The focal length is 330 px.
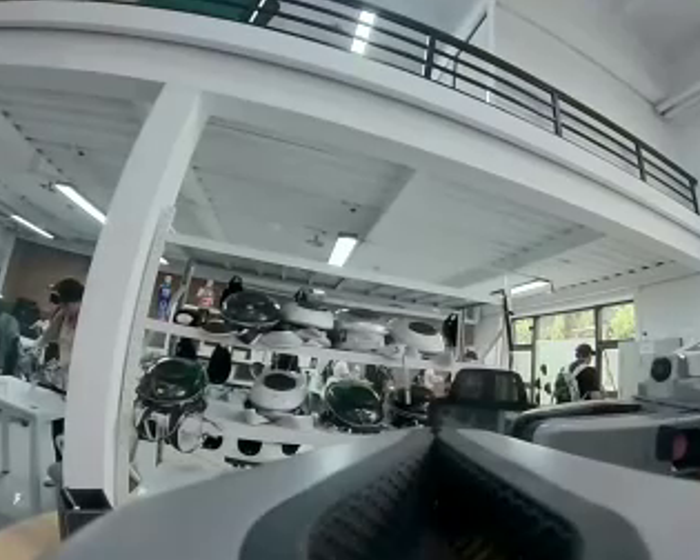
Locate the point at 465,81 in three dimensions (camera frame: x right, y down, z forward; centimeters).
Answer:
(83.2, -154.3, 221.8)

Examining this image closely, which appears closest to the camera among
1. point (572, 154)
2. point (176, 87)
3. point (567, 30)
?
point (176, 87)

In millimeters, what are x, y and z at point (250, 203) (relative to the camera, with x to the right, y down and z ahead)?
(-1081, -802, 3572)

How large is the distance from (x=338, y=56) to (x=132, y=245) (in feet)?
4.777

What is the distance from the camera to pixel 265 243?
15.758 ft

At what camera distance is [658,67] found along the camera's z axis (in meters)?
2.990

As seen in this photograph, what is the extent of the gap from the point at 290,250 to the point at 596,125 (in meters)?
4.201

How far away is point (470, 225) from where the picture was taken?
10.538 feet

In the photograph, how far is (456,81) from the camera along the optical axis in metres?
2.275

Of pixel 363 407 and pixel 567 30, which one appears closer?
pixel 363 407

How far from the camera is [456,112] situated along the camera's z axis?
1.816m

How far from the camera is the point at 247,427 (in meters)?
1.560

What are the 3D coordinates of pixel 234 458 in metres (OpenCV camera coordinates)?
(-0.801, 1.179, 2.133)

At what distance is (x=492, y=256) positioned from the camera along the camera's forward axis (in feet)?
13.058

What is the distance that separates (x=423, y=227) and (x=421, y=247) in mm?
611

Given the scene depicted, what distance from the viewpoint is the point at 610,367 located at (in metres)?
4.160

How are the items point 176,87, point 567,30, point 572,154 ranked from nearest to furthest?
point 176,87 < point 572,154 < point 567,30

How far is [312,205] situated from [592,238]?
286.6 cm

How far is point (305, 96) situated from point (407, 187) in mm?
1145

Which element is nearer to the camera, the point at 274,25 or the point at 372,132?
the point at 372,132

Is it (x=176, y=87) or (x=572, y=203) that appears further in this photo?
(x=572, y=203)

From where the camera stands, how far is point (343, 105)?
1.775 meters

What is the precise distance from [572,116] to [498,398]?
267.7 cm
